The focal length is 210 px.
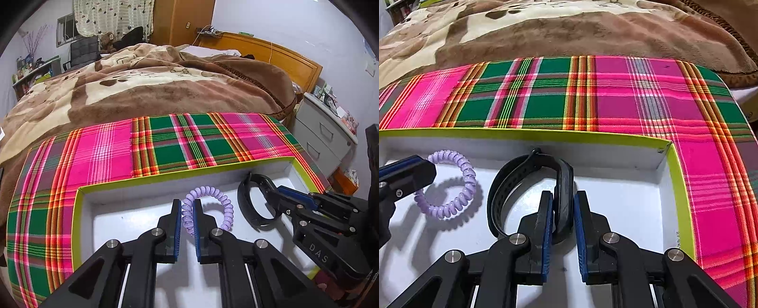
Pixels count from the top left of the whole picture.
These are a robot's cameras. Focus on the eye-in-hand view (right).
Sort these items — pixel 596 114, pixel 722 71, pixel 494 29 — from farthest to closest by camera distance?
pixel 494 29 > pixel 722 71 > pixel 596 114

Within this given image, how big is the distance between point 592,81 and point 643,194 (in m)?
0.136

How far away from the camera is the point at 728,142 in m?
0.161

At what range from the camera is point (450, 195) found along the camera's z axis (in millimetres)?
143

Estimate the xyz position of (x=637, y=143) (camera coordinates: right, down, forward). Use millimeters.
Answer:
(45, -7, 133)

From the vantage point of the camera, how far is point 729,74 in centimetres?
36.9

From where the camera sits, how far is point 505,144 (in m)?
0.147

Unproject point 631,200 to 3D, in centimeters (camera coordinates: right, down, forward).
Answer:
(4.3, 3.2, 13.8)

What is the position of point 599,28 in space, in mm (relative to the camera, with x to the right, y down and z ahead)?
(77, -298, 436)

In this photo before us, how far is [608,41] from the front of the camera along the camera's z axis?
0.399m

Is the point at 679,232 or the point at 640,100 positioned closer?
the point at 679,232

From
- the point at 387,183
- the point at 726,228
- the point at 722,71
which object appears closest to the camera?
the point at 387,183

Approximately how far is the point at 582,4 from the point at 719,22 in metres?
0.453

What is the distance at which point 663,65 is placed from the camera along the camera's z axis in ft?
0.766

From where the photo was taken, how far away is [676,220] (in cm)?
10.8

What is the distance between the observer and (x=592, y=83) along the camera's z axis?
215mm

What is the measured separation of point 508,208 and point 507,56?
1.189 feet

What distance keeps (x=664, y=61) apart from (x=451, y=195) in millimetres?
286

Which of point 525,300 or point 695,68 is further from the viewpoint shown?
point 695,68

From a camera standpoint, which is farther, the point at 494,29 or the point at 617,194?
the point at 494,29

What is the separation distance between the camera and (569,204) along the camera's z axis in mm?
118

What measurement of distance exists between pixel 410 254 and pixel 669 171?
0.658ft

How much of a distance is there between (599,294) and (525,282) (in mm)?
65
